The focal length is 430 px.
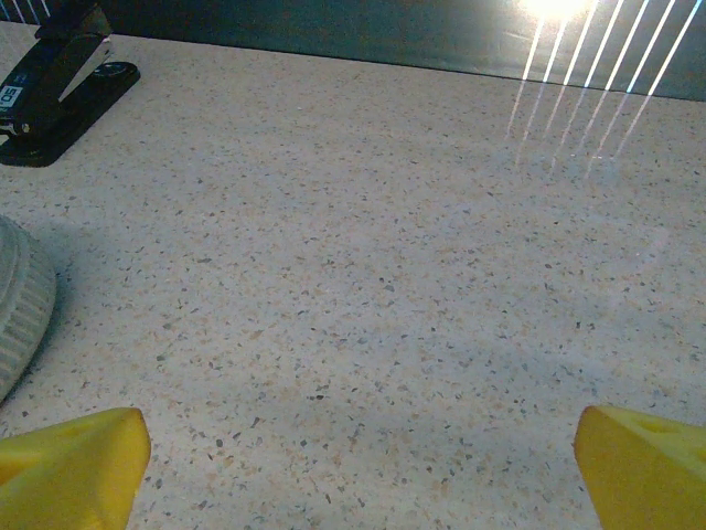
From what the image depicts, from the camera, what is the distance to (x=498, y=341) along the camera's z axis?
0.669ft

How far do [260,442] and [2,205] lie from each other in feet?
0.751

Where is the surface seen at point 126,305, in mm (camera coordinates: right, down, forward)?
(-113, 18, 213)

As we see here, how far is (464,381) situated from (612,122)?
0.943ft

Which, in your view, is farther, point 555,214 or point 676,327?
point 555,214

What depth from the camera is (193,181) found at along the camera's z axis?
28.3 cm

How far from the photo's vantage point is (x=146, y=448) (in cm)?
9.5

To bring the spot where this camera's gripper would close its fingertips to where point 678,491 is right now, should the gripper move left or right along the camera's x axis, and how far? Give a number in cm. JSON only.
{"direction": "right", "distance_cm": 4.8}

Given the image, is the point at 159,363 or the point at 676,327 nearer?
the point at 159,363

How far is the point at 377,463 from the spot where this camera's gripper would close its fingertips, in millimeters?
83

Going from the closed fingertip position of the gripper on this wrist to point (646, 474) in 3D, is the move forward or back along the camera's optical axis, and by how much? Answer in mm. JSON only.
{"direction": "back", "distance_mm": 21}

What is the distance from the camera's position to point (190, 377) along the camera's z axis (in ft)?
0.616

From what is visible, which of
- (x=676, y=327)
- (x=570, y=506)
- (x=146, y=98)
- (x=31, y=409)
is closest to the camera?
(x=570, y=506)

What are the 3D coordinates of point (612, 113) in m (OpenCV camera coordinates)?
(0.219, -0.133, 0.363)

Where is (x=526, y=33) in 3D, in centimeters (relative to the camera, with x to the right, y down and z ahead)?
(15.2, -20.8, 37.8)

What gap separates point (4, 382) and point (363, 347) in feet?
0.486

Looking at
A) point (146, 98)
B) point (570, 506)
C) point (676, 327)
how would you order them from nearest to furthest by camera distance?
point (570, 506) → point (676, 327) → point (146, 98)

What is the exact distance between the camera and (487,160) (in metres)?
0.309

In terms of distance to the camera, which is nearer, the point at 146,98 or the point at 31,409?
the point at 31,409

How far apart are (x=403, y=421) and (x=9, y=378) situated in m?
0.161

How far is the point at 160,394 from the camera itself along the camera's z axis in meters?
0.182

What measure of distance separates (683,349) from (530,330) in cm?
7.2

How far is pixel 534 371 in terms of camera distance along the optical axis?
193mm

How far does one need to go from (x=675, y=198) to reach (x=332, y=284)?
0.239m

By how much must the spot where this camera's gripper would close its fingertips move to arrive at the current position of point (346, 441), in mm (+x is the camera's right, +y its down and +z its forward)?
(-4, 33, 78)

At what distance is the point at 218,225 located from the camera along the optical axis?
25.5 centimetres

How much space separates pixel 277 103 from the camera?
0.359 m
